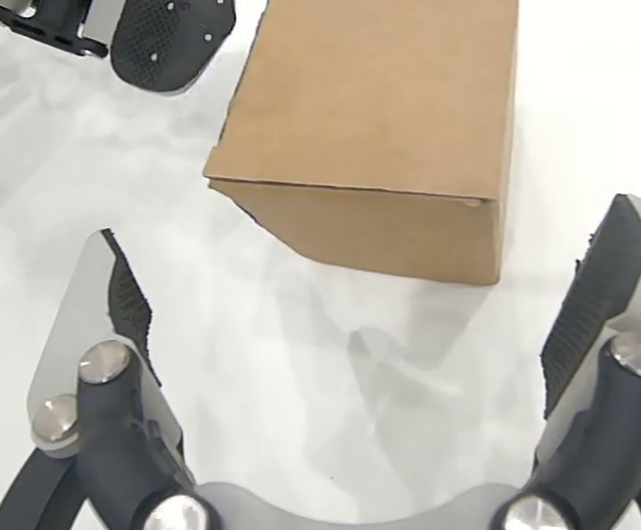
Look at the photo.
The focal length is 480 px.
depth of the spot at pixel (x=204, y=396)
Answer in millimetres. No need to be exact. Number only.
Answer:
222
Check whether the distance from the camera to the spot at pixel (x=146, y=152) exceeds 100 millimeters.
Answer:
Yep.
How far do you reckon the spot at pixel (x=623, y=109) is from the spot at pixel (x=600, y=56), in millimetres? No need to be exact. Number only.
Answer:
29
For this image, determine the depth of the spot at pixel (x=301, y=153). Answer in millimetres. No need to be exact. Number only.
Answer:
134
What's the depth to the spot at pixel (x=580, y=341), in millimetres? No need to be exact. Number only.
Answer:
87
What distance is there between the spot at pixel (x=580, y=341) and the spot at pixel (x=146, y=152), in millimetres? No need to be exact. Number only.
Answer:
240
